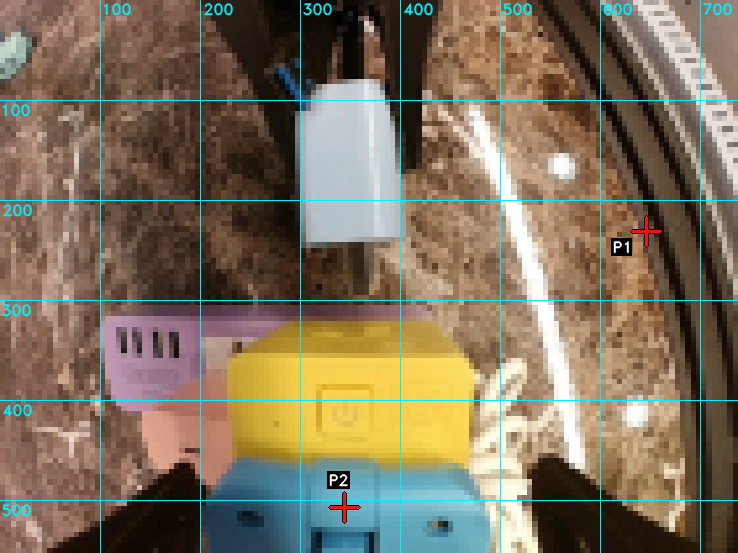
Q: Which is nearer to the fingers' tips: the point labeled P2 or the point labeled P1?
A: My pick is the point labeled P2.
